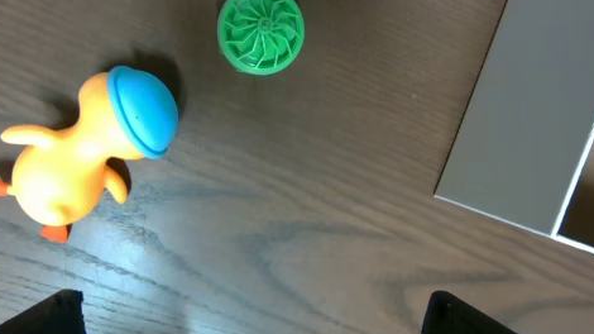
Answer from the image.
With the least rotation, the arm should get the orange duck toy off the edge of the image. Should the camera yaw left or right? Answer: right
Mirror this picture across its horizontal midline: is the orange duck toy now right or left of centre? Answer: left
